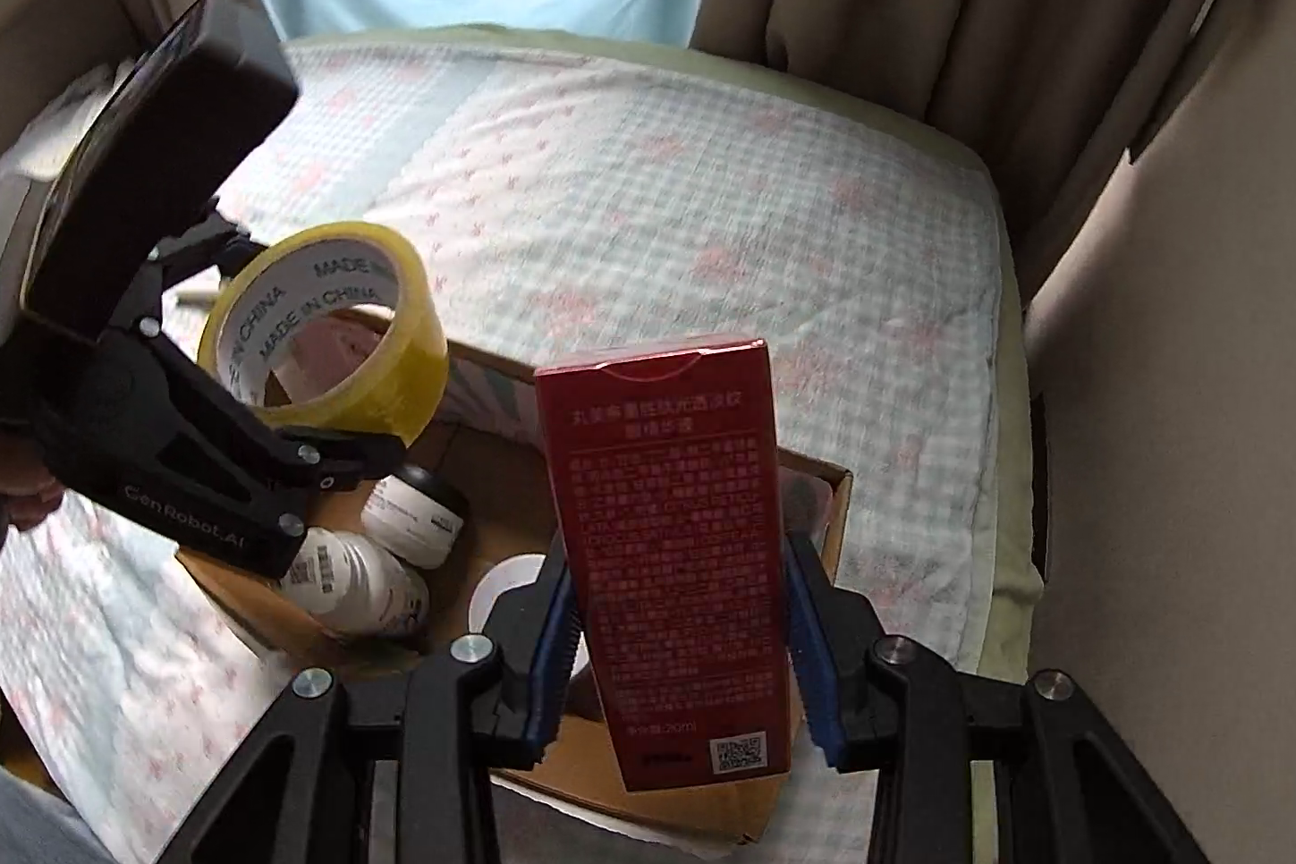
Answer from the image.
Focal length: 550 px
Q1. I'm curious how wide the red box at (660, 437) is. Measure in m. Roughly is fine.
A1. About 0.04m.

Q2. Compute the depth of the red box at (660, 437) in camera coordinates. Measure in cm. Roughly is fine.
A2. It's roughly 9cm from the lens.

